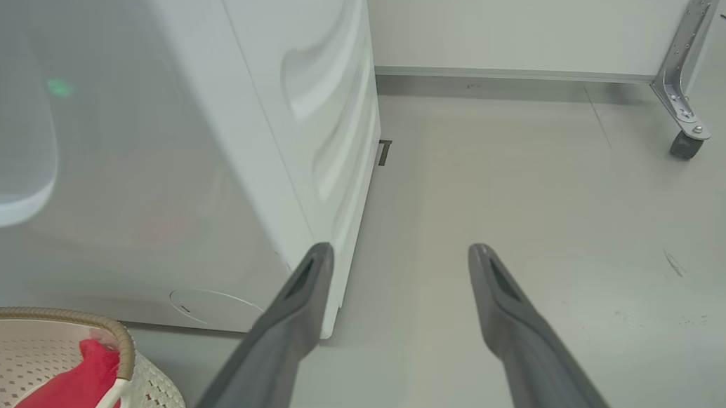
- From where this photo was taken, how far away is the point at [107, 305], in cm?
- 39.1 centimeters.
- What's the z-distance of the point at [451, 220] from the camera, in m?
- 0.519 meters.
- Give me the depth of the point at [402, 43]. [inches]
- 27.2 inches.
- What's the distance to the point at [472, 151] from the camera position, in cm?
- 62.9 centimeters.
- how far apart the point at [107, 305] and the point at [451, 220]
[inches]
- 17.7 inches.
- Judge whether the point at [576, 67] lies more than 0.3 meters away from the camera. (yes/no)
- Yes.
